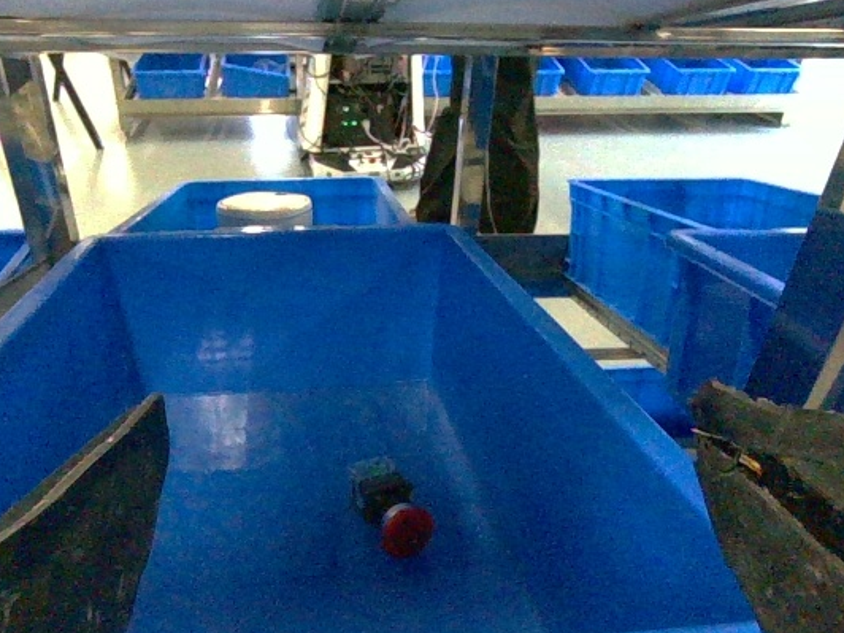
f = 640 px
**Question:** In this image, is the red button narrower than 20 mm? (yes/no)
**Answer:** No

